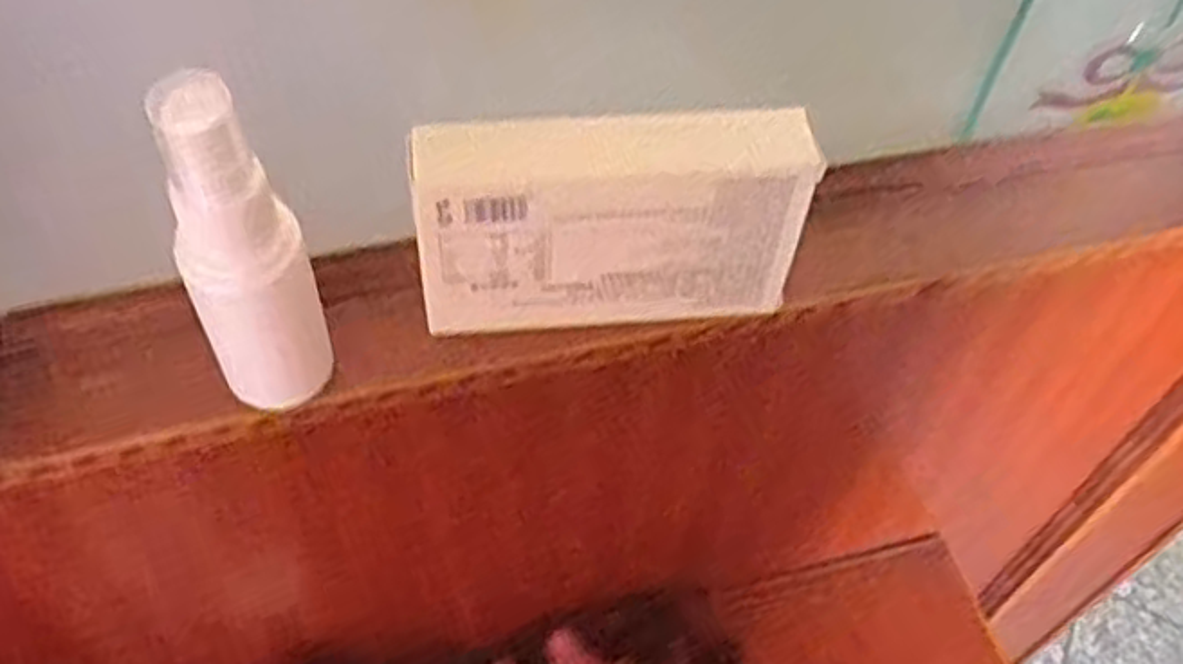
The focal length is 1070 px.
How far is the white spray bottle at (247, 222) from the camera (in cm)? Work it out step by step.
Endpoints: (181, 68), (294, 407)
Actual size ≈ 8.7 cm
Apparent size = √((294 − 181)² + (407 − 68)²) = 357 px
Depth = focal length × actual size ÷ apparent size = 1070 × 8.7 ÷ 357 = 26.1 cm
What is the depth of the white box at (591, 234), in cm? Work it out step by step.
Endpoints: (411, 197), (826, 171)
Actual size ≈ 11.6 cm
Apparent size = √((826 − 411)² + (197 − 171)²) = 416 px
Depth = focal length × actual size ÷ apparent size = 1070 × 11.6 ÷ 416 = 29.8 cm
